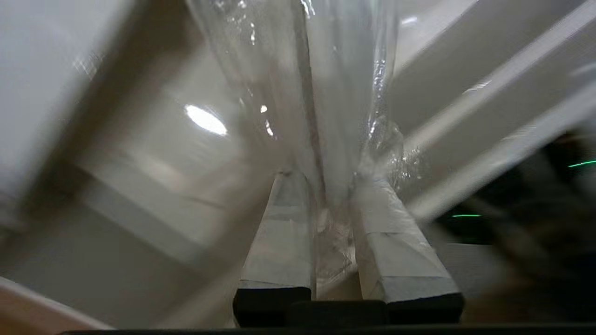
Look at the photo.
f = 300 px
what depth is the surface at 254,190 at

approx. 48.4 cm

What's the depth to the surface at 244,158?

approx. 46.1 cm

How far is the surface at 200,308 from me, looking through this camera?

approx. 36.9 cm

